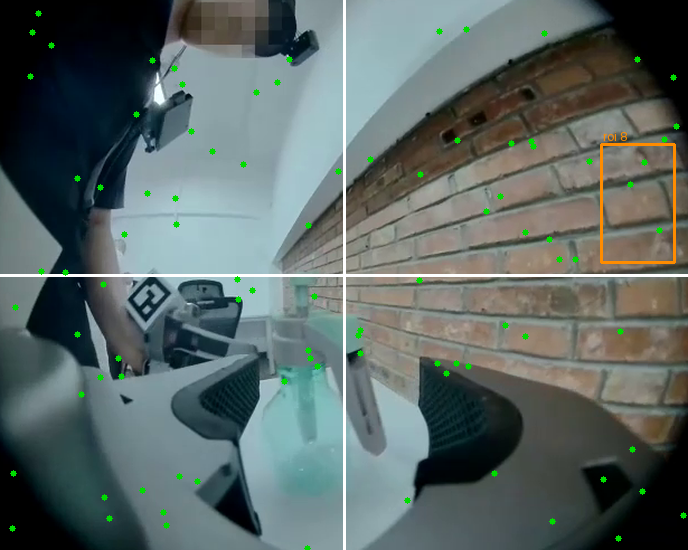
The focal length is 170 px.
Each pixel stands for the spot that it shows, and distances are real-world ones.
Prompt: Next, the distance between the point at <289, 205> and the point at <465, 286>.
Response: 1.107 metres

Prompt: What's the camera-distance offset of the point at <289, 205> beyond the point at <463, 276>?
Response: 0.782 metres

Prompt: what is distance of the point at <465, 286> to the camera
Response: 0.281 metres

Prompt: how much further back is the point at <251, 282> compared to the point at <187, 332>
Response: 2.023 metres

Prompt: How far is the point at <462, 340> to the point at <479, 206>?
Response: 0.254 metres

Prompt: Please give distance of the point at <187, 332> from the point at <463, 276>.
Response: 0.441 metres

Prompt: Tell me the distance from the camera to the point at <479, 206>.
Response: 0.253 metres

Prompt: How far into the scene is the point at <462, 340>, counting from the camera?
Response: 0.277 metres

